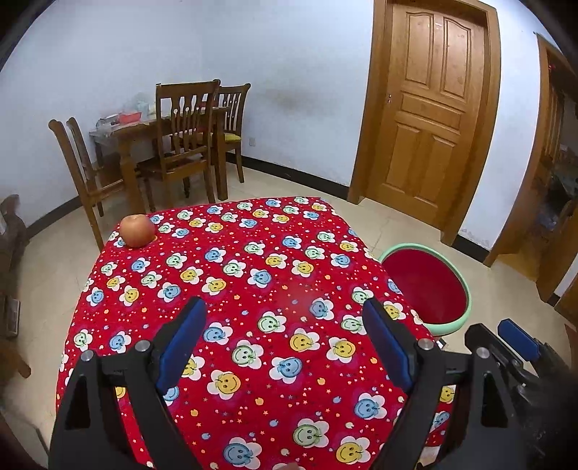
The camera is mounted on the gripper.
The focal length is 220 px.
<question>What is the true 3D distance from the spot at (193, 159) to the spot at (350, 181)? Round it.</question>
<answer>124 cm</answer>
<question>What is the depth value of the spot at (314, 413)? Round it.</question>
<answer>18 cm</answer>
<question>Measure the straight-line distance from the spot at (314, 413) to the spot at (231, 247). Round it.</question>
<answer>31 cm</answer>
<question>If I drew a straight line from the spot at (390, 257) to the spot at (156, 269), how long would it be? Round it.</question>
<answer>49 cm</answer>
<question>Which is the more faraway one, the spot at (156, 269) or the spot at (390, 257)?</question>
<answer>The spot at (390, 257)</answer>
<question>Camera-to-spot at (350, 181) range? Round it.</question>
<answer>177 cm</answer>
